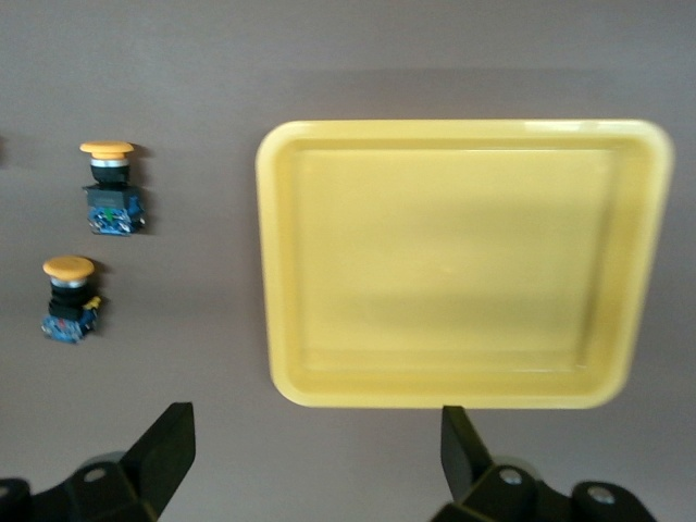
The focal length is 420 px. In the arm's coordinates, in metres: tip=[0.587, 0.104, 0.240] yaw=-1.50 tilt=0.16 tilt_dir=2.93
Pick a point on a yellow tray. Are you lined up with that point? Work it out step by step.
Yellow tray: pixel (452, 261)
Going straight down, the gripper lands at: (347, 259)
Offset right in the picture ≈ 0.098 m
Offset up in the picture ≈ -0.003 m
Picture right, in the arm's axes = (cos(yaw), sin(yaw)) = (cos(-1.50), sin(-1.50)) = (0.071, -0.997)
Picture up, in the arm's axes = (-sin(yaw), cos(yaw)) = (0.997, 0.071)
Move = offset right * picture right + offset up * picture up = 0.098 * (0.071, -0.997) + (-0.003) * (0.997, 0.071) = (0.004, -0.098) m
Goal = tip + move = (0.587, 0.104) + (0.004, -0.098) = (0.591, 0.006) m
Length of the move = sqrt(0.004^2 + (-0.098)^2) = 0.098 m
Lined up (within 0.02 m)? 0.098 >= 0.02, so no
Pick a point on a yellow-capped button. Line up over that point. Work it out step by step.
Yellow-capped button: pixel (66, 266)
Going straight down, the gripper lands at: (347, 259)
Offset right in the picture ≈ -0.255 m
Offset up in the picture ≈ 0.000 m
Picture right, in the arm's axes = (cos(yaw), sin(yaw)) = (cos(-1.50), sin(-1.50)) = (0.071, -0.997)
Picture up, in the arm's axes = (-sin(yaw), cos(yaw)) = (0.997, 0.071)
Move = offset right * picture right + offset up * picture up = -0.255 * (0.071, -0.997) + 0.000 * (0.997, 0.071) = (-0.018, 0.254) m
Goal = tip + move = (0.587, 0.104) + (-0.018, 0.254) = (0.569, 0.358) m
Length of the move = sqrt((-0.018)^2 + 0.254^2) = 0.255 m
Lined up before the move (within 0.02 m)? 0.255 >= 0.02, so no
